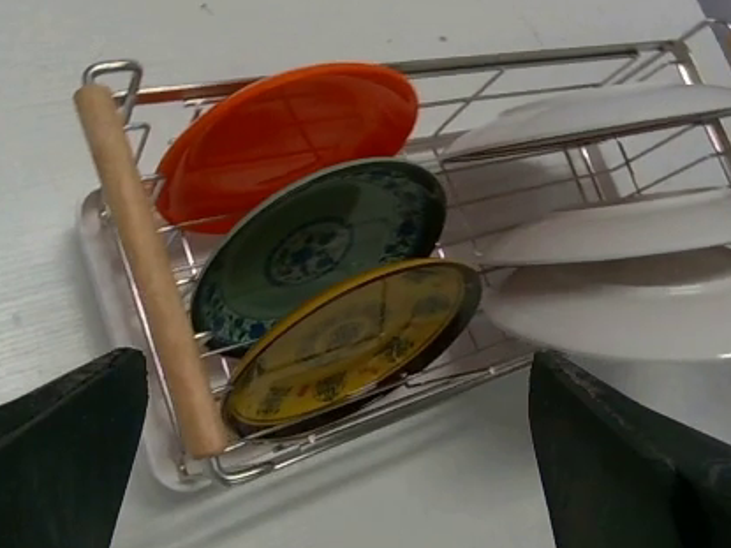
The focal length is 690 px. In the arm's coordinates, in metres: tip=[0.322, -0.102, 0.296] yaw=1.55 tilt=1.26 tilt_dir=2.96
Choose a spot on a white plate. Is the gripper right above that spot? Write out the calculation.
White plate: at (714, 303)
Where the gripper would land: (207, 428)
Error right in the image ≈ 0.254 m
Error up in the image ≈ 0.077 m
Image right, in the arm's axes = (cos(yaw), sin(yaw)) = (cos(1.55), sin(1.55)) = (0.021, 1.000)
Image up, in the arm's axes = (-sin(yaw), cos(yaw)) = (-1.000, 0.021)
Move = error right × image right + error up × image up = 0.254 × (0.021, 1.000) + 0.077 × (-1.000, 0.021) = (-0.072, 0.256) m
Goal = tip + move = (0.322, -0.102) + (-0.072, 0.256) = (0.250, 0.154) m
Distance to move = √((-0.072)² + 0.256²) = 0.266 m
Lined up (within 0.02 m)? 0.266 ≥ 0.02, so no
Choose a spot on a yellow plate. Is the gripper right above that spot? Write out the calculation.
Yellow plate: at (381, 325)
Where the gripper would land: (207, 428)
Error right in the image ≈ 0.112 m
Error up in the image ≈ 0.073 m
Image right, in the arm's axes = (cos(yaw), sin(yaw)) = (cos(1.55), sin(1.55)) = (0.021, 1.000)
Image up, in the arm's axes = (-sin(yaw), cos(yaw)) = (-1.000, 0.021)
Move = error right × image right + error up × image up = 0.112 × (0.021, 1.000) + 0.073 × (-1.000, 0.021) = (-0.071, 0.114) m
Goal = tip + move = (0.322, -0.102) + (-0.071, 0.114) = (0.251, 0.012) m
Distance to move = √((-0.071)² + 0.114²) = 0.134 m
Lined up (within 0.02 m)? 0.134 ≥ 0.02, so no
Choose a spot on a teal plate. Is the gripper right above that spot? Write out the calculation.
Teal plate: at (361, 215)
Where the gripper would land: (207, 428)
Error right in the image ≈ 0.091 m
Error up in the image ≈ 0.127 m
Image right, in the arm's axes = (cos(yaw), sin(yaw)) = (cos(1.55), sin(1.55)) = (0.021, 1.000)
Image up, in the arm's axes = (-sin(yaw), cos(yaw)) = (-1.000, 0.021)
Move = error right × image right + error up × image up = 0.091 × (0.021, 1.000) + 0.127 × (-1.000, 0.021) = (-0.125, 0.094) m
Goal = tip + move = (0.322, -0.102) + (-0.125, 0.094) = (0.197, -0.008) m
Distance to move = √((-0.125)² + 0.094²) = 0.156 m
Lined up (within 0.02 m)? 0.156 ≥ 0.02, so no
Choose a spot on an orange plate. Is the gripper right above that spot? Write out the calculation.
Orange plate: at (298, 122)
Where the gripper would land: (207, 428)
Error right in the image ≈ 0.043 m
Error up in the image ≈ 0.155 m
Image right, in the arm's axes = (cos(yaw), sin(yaw)) = (cos(1.55), sin(1.55)) = (0.021, 1.000)
Image up, in the arm's axes = (-sin(yaw), cos(yaw)) = (-1.000, 0.021)
Move = error right × image right + error up × image up = 0.043 × (0.021, 1.000) + 0.155 × (-1.000, 0.021) = (-0.154, 0.046) m
Goal = tip + move = (0.322, -0.102) + (-0.154, 0.046) = (0.168, -0.056) m
Distance to move = √((-0.154)² + 0.046²) = 0.161 m
Lined up (within 0.02 m)? 0.161 ≥ 0.02, so no
